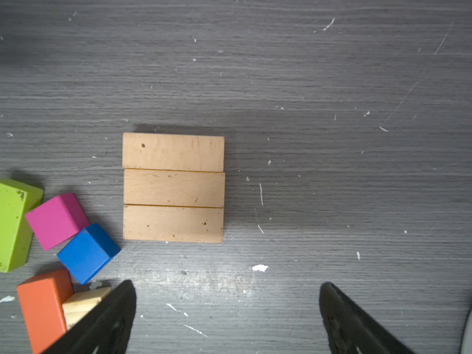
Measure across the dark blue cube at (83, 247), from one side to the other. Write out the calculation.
Physical span ~ 3.0 cm
Edge pixels: (73, 237), (102, 267)
Span in the image = sqrt((102 - 73)**2 + (267 - 237)**2) = 42 px
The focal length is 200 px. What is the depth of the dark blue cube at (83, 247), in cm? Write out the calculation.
Depth = focal length * physical span / span in the image = 200 * 3.0 / 42 = 14.3 cm
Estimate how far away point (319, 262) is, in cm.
16.0
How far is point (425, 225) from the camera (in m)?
0.157
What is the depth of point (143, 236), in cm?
14.8
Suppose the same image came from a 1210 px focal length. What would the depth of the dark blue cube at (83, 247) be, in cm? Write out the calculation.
Depth = focal length * physical span / span in the image = 1210 * 3.0 / 42 = 86.4 cm
